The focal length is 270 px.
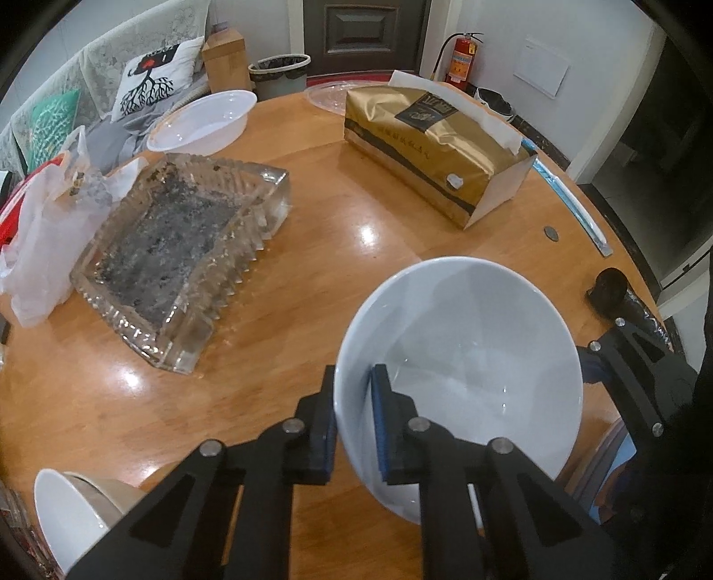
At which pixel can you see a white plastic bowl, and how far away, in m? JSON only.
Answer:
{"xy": [203, 120], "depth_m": 0.263}

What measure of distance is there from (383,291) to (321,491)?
0.377 ft

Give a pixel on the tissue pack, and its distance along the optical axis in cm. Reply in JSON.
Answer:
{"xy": [436, 147], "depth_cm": 16.8}

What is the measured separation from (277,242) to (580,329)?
0.260m

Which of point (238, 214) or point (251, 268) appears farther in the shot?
point (251, 268)

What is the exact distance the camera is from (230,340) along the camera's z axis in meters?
0.160

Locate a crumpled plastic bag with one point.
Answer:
(45, 232)

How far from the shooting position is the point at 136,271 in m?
0.169

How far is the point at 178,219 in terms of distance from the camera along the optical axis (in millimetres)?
191

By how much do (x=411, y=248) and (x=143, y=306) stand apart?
0.204 metres

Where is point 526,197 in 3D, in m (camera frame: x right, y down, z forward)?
(0.182, -0.111, 0.236)

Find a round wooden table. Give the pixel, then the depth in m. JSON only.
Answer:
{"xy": [311, 250], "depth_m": 0.191}

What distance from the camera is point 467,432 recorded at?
133 millimetres

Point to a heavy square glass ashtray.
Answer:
(178,254)

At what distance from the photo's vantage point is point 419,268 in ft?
0.381

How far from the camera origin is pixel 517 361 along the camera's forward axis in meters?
0.129

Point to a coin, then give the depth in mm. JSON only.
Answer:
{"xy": [551, 234], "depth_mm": 215}

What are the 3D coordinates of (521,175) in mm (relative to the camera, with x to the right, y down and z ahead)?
(144, -110, 188)

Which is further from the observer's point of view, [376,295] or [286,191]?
[286,191]

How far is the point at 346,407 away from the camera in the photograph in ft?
0.303

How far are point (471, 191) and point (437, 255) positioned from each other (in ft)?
0.178

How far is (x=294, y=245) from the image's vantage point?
0.192 m

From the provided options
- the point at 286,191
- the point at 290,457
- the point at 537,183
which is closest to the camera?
the point at 290,457
